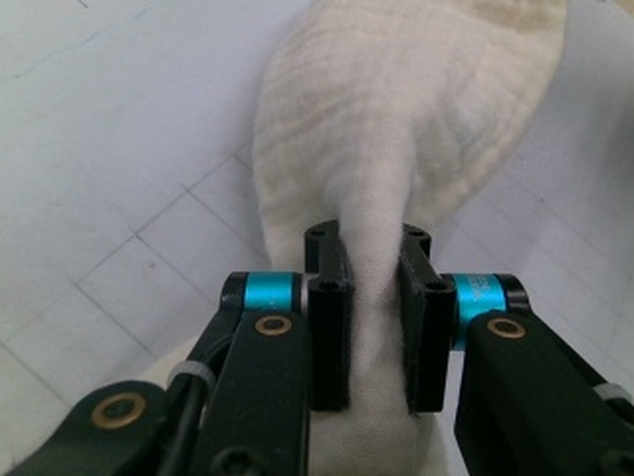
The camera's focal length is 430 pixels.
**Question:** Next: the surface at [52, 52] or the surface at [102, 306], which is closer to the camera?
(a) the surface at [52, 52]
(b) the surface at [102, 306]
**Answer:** (b)

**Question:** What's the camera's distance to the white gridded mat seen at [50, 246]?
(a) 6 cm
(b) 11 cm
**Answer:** (b)

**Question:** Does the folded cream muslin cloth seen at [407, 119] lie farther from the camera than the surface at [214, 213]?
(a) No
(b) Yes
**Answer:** (a)

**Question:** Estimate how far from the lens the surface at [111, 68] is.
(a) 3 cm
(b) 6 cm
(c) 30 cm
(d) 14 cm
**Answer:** (d)

